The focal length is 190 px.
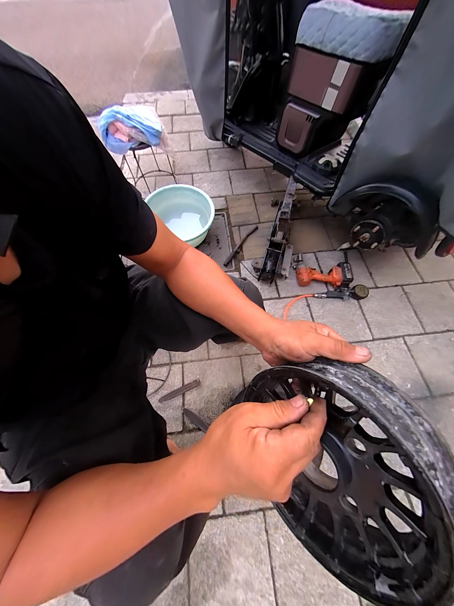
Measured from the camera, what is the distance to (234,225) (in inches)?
45.27

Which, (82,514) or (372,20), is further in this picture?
(372,20)

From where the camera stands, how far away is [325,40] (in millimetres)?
642

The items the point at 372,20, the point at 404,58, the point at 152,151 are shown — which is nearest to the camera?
the point at 404,58

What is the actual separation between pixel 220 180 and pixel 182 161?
0.297 metres

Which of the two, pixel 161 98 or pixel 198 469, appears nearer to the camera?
pixel 198 469

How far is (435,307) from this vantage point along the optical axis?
2.980 ft

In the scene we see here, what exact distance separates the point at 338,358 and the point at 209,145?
1.675m

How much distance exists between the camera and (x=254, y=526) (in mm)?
627

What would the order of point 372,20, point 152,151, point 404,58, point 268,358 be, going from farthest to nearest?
point 152,151
point 372,20
point 404,58
point 268,358

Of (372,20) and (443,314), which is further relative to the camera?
(443,314)

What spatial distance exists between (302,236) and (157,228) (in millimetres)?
991

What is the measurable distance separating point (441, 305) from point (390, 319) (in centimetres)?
26.5

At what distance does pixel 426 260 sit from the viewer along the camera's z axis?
1007 mm

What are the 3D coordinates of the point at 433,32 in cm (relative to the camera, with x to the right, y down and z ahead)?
(46.7, -61.2, 44.0)

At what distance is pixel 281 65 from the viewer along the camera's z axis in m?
0.883

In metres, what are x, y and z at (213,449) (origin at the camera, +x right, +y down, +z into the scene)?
(-0.014, 0.157, 0.207)

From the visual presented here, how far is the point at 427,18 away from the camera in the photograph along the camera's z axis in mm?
440

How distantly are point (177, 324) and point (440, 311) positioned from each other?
1199 mm

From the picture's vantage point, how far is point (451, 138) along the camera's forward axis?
539 mm

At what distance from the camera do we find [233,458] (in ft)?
0.623

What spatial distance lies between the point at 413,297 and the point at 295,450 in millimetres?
1135

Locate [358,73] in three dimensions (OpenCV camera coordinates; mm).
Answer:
(436, -760, 643)
